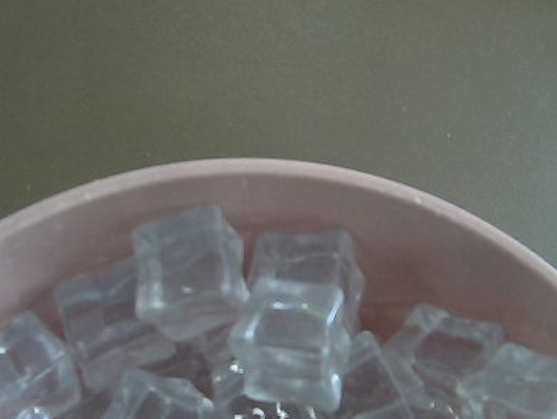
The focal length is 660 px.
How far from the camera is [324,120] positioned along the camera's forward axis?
0.251 meters

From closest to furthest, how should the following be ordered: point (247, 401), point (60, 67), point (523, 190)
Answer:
point (247, 401) < point (60, 67) < point (523, 190)

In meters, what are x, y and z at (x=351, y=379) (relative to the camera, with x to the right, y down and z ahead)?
(0.018, 0.042, 0.163)

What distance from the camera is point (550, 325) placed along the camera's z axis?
0.153 metres

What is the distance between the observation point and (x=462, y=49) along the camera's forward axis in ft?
0.878

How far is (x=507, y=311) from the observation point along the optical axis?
16.0 centimetres

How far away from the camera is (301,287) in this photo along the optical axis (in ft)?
0.504

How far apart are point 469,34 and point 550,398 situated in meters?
0.164

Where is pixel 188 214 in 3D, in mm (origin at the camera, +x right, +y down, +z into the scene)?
(-21, 1, 151)

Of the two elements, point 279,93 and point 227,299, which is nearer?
point 227,299

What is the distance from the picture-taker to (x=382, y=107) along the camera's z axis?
0.840ft

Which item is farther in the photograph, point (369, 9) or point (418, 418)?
point (369, 9)

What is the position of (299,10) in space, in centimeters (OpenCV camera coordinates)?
(0.8, -7.7, 25.9)

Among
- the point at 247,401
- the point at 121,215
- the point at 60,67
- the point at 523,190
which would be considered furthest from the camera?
the point at 523,190

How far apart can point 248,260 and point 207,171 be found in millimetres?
33

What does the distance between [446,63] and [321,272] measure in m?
0.139

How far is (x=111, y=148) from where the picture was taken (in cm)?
23.4

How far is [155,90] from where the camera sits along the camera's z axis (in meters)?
0.242

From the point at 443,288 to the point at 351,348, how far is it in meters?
0.028

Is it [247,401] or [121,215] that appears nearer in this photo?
[121,215]

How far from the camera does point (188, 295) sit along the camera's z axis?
5.95 inches

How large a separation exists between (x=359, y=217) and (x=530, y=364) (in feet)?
0.176

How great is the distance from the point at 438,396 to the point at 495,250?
0.045 meters
